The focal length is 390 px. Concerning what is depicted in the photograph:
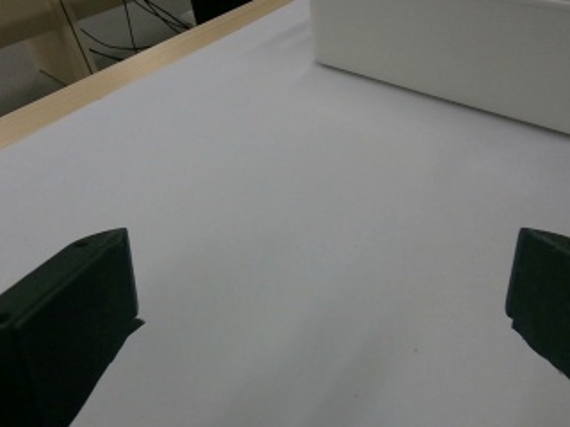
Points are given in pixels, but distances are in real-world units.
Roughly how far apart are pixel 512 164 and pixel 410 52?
0.129 metres

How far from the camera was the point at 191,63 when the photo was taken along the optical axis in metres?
0.428

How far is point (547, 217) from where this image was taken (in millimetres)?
253

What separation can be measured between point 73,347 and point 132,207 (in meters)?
0.220

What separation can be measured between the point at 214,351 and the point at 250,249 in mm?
68

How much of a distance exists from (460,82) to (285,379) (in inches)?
11.02

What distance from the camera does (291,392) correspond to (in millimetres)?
186

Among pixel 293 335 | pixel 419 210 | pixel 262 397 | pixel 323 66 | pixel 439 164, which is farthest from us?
pixel 323 66

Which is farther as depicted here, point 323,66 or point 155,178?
point 323,66

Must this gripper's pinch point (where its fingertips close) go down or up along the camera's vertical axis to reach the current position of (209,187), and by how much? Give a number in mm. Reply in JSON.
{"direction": "up", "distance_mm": 27}

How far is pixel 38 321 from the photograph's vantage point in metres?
0.061

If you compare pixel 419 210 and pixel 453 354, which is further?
pixel 419 210

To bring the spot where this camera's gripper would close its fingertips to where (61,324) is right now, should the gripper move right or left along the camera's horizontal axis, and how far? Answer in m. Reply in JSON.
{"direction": "left", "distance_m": 0.049}

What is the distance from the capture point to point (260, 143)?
0.323 meters

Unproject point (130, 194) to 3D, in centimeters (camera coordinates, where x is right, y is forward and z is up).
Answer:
(-11.3, 28.6, 1.4)

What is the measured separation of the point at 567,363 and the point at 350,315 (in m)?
0.139

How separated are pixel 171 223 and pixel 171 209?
0.044ft

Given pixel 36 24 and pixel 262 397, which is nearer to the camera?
pixel 262 397

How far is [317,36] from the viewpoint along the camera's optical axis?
0.381 meters

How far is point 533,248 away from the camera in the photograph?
83 millimetres

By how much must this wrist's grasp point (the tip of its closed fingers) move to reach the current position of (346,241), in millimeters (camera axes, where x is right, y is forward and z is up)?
(28, 134, -10)

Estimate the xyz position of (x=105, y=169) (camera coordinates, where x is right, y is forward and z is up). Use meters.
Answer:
(-0.141, 0.306, 0.034)

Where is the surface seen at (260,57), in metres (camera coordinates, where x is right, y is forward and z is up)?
(-0.027, 0.430, 0.173)

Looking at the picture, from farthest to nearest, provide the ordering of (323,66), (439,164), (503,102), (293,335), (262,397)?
(323,66) > (503,102) > (439,164) > (293,335) > (262,397)

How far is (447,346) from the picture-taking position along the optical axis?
0.198m

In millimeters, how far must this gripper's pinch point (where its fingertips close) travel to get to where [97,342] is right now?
63

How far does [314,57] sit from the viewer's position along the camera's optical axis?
42.6cm
